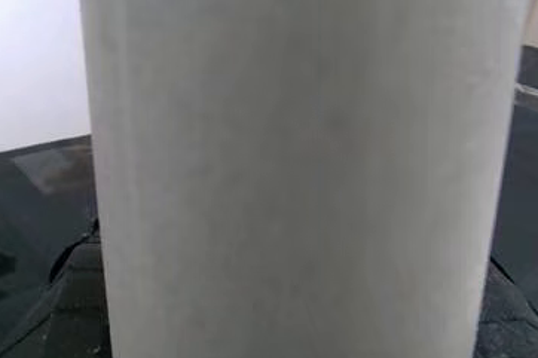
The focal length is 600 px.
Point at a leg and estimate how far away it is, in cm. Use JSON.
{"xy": [295, 152], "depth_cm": 4.9}
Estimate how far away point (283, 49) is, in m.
0.05
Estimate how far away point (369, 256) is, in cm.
5.1
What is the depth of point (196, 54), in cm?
4.9
